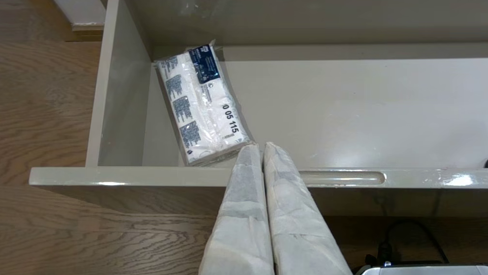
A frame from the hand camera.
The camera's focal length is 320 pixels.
Determine the physical width of the tissue pack. Report lengths in mm. Roughly is fine. -> The tissue pack: about 105 mm.
How long do you think the tissue pack is? Report lengths in mm. Roughly is fine. -> It's about 195 mm long.
